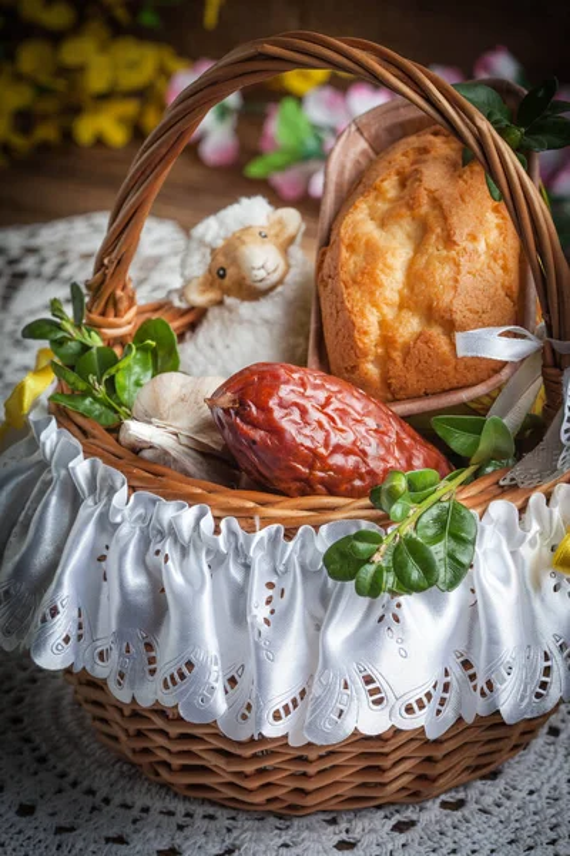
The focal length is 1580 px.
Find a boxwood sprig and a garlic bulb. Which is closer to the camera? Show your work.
Boxwood sprig: at (423, 518), depth ≈ 59.6 cm
Garlic bulb: at (178, 428), depth ≈ 67.0 cm
Compare the depths: 59.6 < 67.0
Closer: boxwood sprig
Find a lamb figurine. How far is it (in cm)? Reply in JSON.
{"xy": [247, 290], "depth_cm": 78.0}
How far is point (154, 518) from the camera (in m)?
0.619
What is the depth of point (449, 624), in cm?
60.7
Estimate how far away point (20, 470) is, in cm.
68.5
